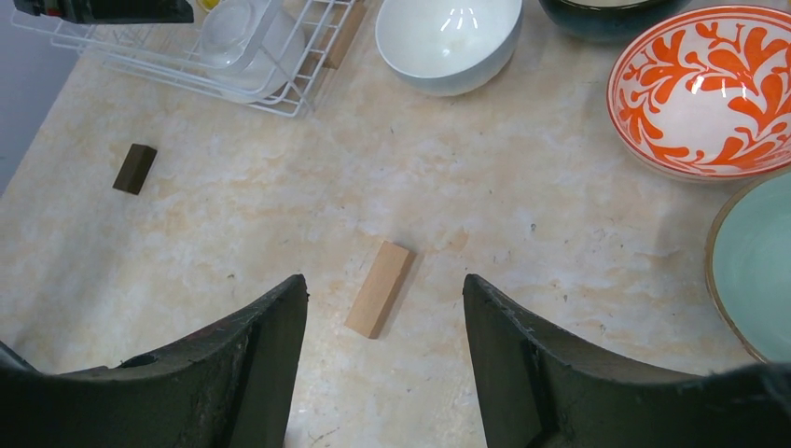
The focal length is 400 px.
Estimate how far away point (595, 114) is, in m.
0.312
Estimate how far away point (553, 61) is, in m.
0.338
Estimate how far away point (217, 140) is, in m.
0.456
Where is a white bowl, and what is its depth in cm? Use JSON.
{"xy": [446, 39], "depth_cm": 36.4}
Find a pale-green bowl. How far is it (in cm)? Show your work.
Pixel: (748, 245)
Edge pixels: (748, 185), (748, 350)
Apparent size = 350 - 185 = 165 px
Real size ≈ 8.4 cm
Distance from the camera = focal length × real size / apparent size = 400 × 8.4 / 165 = 20.4 cm
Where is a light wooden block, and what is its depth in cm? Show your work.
Pixel: (371, 307)
Edge pixels: (359, 333), (400, 246)
Apparent size = √((400 - 359)² + (333 - 246)²) = 96 px
Real size ≈ 7.4 cm
Distance from the camera = focal length × real size / apparent size = 400 × 7.4 / 96 = 30.8 cm
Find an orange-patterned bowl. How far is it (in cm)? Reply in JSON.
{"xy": [699, 88], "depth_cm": 27.4}
